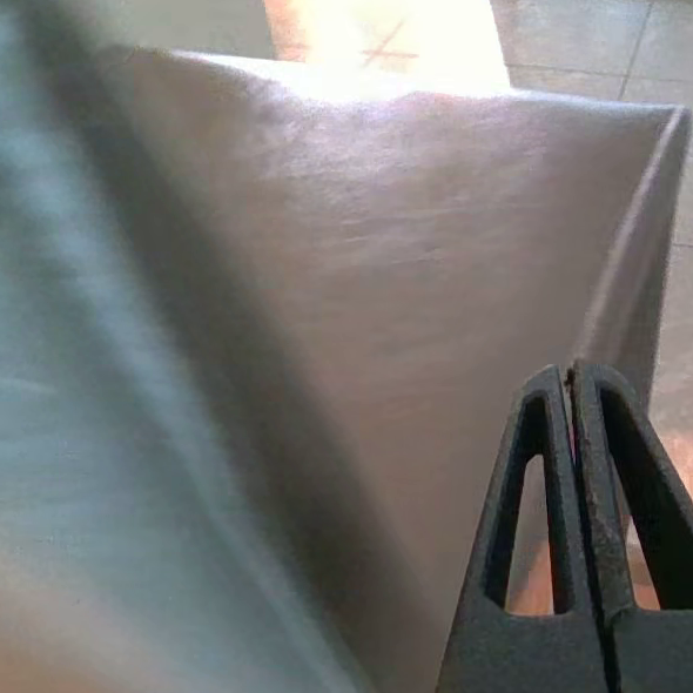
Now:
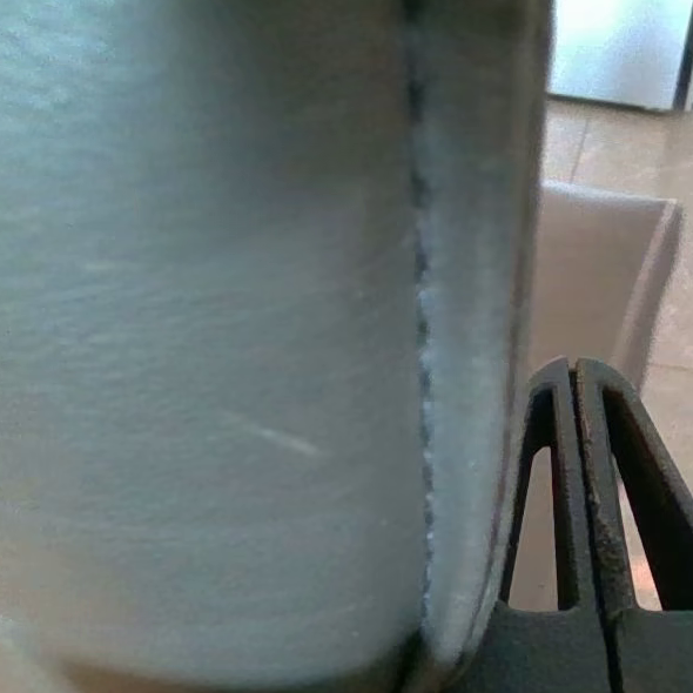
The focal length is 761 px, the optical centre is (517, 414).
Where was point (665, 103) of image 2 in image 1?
out of view
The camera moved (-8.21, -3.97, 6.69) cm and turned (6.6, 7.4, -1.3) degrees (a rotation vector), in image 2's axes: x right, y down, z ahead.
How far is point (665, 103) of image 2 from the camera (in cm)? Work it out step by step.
In image 1: out of view, so can't triangulate
Depth by eye ≈ 207.1 cm
